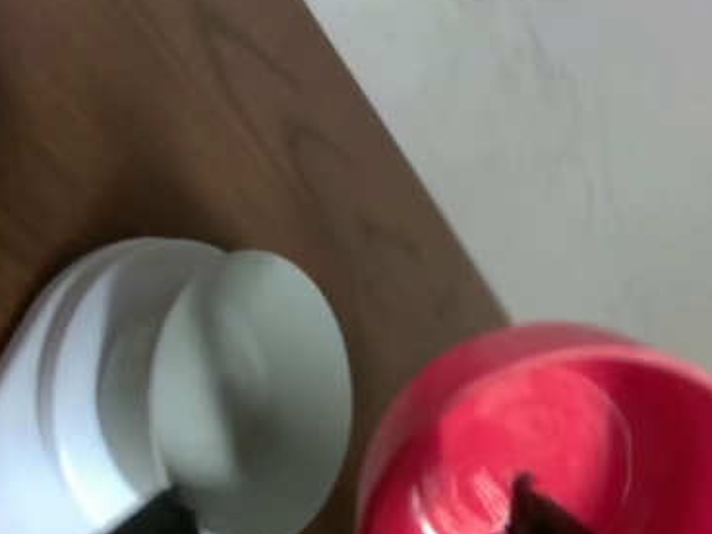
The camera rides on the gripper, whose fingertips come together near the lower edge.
Taken left-right from the claw, the bowl seen at (248, 411) is located 5.2 cm to the left.
Only counting the approach direction, the bowl seen at (248, 411) is forward of the fingertip plane by 18.7 cm.
